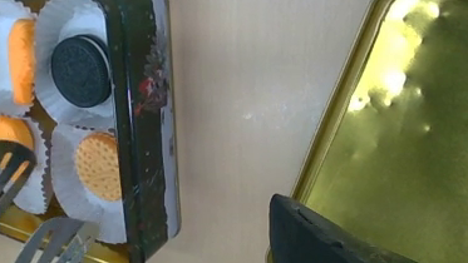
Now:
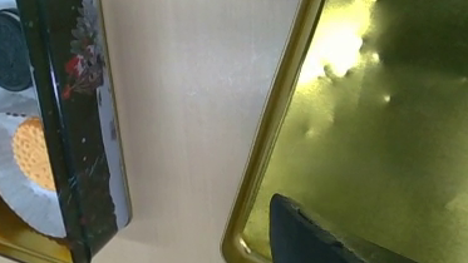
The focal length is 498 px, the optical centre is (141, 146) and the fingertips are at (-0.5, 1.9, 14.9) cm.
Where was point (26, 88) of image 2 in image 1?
[95, 105]
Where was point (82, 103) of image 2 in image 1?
[149, 120]
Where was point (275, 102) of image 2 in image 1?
[325, 128]
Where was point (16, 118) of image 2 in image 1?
[83, 131]
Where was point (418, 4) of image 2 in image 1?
[458, 47]
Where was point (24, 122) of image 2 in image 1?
[88, 135]
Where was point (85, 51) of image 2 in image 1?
[155, 75]
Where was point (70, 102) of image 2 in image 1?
[140, 118]
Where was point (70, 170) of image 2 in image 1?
[135, 179]
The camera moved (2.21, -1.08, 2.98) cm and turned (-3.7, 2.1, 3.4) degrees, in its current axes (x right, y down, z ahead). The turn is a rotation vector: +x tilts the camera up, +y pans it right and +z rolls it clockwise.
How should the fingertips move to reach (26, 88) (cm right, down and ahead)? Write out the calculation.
In image 1: (95, 105)
Lens distortion: small
With the camera's turn undone = (95, 105) rotated by (3.7, -2.1, -3.4) degrees = (73, 76)
Disparity in x = 73 - 26 = 47 px
Pixels from centre = 73 - 141 = -68 px
Depth = (focal length * move right - pixels from centre * move ahead) / disparity = (498 * 2.21 - (-68) * 2.98) / 47 = (1100.58 - (-202.64)) / 47 = 1303.22 / 47 = 27.7 cm
Right of the camera = (x - centre x) * depth / focal length = (26 - 141) * 27.7 / 498 = -6.4 cm
Down from the camera = (y - centre y) * depth / focal length = (88 - 146) * 27.7 / 498 = -3.2 cm
From the fingertips = (right, down, depth) - fingertips = (-6.4, -3.2, 27.7) - (-0.5, 1.9, 14.9) = (-5.9, -5.1, 12.8) cm
Between the fingers? no
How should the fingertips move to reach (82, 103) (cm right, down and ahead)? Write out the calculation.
In image 1: (149, 120)
Lens distortion: small
With the camera's turn undone = (149, 120) rotated by (3.7, -2.1, -3.4) degrees = (128, 88)
Disparity in x = 128 - 82 = 46 px
Pixels from centre = 128 - 141 = -13 px
Depth = (focal length * move right - pixels from centre * move ahead) / disparity = (498 * 2.21 - (-13) * 2.98) / 46 = (1100.58 - (-38.74)) / 46 = 1139.32 / 46 = 24.8 cm
Right of the camera = (x - centre x) * depth / focal length = (82 - 141) * 24.8 / 498 = -2.9 cm
Down from the camera = (y - centre y) * depth / focal length = (103 - 146) * 24.8 / 498 = -2.1 cm
From the fingertips = (right, down, depth) - fingertips = (-2.9, -2.1, 24.8) - (-0.5, 1.9, 14.9) = (-2.4, -4.0, 9.9) cm
Between the fingers? no
